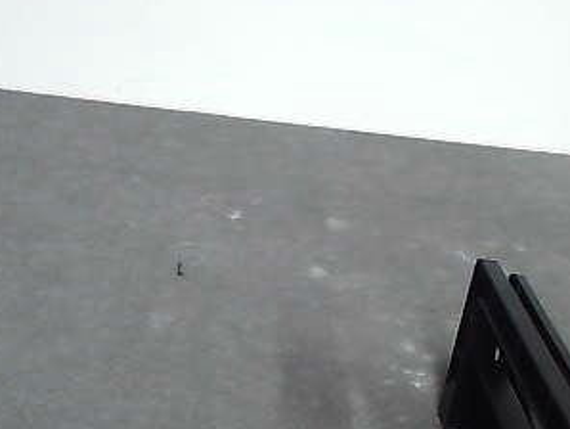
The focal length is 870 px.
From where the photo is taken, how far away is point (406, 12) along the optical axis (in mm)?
690

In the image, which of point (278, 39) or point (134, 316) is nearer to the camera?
point (134, 316)

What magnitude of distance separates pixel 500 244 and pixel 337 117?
0.713 feet

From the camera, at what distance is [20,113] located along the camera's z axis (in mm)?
674

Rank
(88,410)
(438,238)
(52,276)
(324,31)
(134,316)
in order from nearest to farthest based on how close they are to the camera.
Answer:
(88,410) → (134,316) → (52,276) → (438,238) → (324,31)

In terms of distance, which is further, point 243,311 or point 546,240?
point 546,240

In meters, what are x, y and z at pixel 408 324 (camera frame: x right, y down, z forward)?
(0.064, 0.057, 0.442)

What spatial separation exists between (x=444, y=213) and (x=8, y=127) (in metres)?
0.32

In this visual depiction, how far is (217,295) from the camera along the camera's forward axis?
0.45 meters

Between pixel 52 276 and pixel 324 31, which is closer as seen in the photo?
pixel 52 276

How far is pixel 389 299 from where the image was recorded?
0.47 m

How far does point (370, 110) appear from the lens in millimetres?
721

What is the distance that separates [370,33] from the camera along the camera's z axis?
69.6 cm

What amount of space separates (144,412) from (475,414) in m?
0.13

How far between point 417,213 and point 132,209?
188 mm

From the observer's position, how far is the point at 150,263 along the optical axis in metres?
0.47

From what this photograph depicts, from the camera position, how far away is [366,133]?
73.1 cm

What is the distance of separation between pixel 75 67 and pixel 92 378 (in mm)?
396

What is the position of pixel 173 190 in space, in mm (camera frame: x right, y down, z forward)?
(-72, -15, 572)

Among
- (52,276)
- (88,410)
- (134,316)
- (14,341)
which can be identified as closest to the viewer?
(88,410)

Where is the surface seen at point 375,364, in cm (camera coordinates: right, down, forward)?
(4.3, 7.1, 40.3)

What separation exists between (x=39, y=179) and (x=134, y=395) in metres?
0.24

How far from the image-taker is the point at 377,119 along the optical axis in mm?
724
